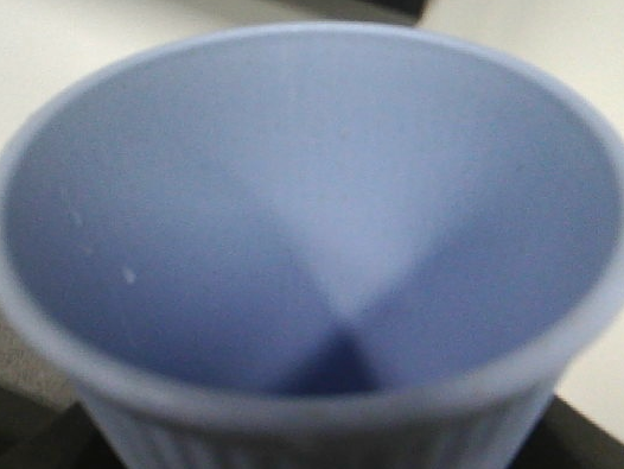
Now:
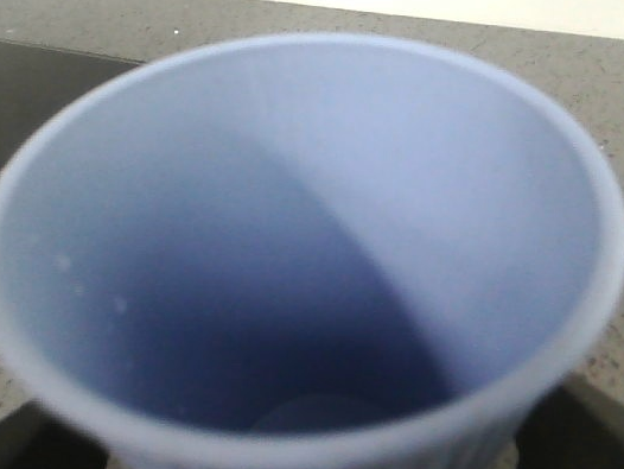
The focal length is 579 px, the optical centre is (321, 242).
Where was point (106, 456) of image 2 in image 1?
on the gripper
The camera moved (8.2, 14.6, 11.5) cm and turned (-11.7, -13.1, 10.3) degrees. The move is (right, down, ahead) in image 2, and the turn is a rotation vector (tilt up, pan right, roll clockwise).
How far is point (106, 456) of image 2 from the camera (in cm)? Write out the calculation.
Match in image 1: it moves with the camera, so can't triangulate
Estimated depth ≈ 9.8 cm
